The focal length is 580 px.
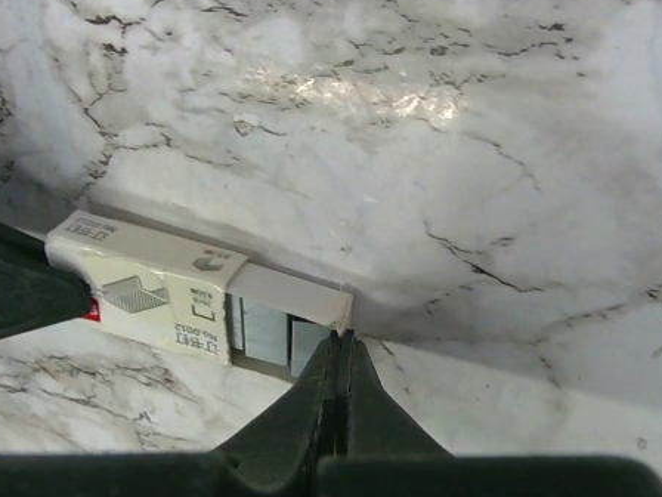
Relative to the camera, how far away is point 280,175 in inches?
5.66

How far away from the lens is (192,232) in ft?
0.55

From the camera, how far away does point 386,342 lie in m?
0.16

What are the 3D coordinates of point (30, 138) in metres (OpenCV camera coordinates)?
(-0.087, -0.032, 0.175)

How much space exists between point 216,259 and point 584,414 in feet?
0.34

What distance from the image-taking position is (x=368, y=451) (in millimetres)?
78

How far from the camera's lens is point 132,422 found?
238 millimetres

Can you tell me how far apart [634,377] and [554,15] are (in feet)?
0.27

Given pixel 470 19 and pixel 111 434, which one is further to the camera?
pixel 111 434

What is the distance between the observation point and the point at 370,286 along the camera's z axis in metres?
0.15

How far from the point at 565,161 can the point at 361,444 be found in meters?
0.07

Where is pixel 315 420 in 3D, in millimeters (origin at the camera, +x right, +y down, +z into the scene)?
(-2, 28, 92)

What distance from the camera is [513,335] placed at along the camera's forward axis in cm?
13.8

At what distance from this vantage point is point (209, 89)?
0.459 ft

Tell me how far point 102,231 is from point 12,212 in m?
0.05

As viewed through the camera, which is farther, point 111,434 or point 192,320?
point 111,434

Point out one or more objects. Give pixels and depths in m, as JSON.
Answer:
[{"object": "staple box", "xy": [149, 281], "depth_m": 0.157}]
